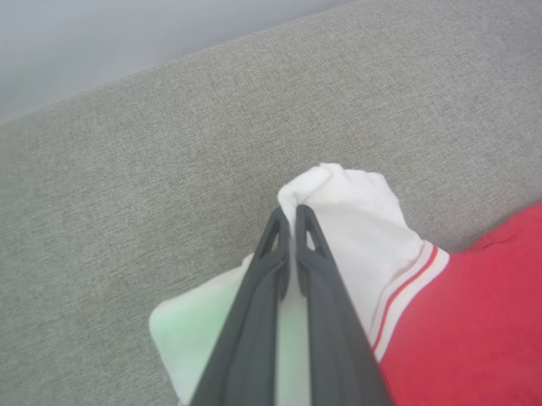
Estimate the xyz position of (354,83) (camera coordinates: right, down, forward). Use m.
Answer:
(0.065, -0.095, 0.210)

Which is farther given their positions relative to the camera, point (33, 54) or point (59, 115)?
point (33, 54)

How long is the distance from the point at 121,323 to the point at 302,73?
0.21 m

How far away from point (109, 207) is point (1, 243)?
0.07 m

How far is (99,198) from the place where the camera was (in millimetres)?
195

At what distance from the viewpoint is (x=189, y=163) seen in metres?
0.20

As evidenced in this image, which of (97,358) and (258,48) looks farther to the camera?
(258,48)

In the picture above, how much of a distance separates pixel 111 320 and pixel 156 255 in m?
0.04

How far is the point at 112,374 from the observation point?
0.558ft

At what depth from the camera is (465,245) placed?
0.587ft

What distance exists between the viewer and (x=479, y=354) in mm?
166

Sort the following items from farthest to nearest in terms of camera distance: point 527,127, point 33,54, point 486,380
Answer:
point 33,54, point 527,127, point 486,380

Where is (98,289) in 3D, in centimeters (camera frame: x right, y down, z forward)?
(-10.4, 5.2, 18.1)

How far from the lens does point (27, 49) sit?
1.004ft

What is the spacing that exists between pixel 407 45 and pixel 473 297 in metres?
0.21

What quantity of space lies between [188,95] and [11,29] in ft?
0.78

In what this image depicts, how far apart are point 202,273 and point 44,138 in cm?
15.1

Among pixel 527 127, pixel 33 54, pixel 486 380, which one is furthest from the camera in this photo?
pixel 33 54

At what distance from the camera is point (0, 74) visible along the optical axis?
1.042 ft

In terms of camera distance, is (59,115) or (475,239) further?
(59,115)

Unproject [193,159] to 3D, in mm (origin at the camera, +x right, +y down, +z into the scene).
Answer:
(-53, -31, 198)

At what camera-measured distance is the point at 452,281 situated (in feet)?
0.57

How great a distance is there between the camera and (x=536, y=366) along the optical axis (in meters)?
0.16
